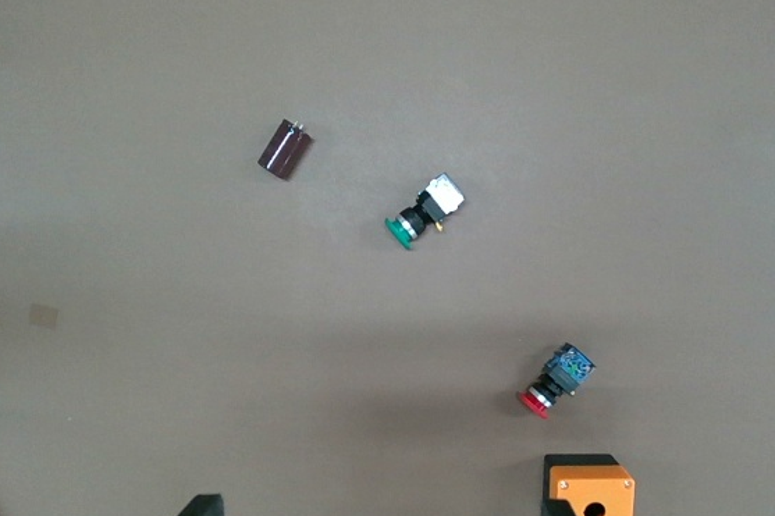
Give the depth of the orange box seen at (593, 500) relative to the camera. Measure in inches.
~21.0 inches

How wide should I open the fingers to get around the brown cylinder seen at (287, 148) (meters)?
~0.034 meters

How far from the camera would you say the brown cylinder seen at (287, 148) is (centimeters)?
~52.3 centimeters

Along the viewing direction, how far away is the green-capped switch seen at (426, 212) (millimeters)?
~529 millimeters

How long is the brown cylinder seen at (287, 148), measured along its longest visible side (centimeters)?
~5.3 centimeters

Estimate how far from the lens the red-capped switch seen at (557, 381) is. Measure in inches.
~21.7 inches

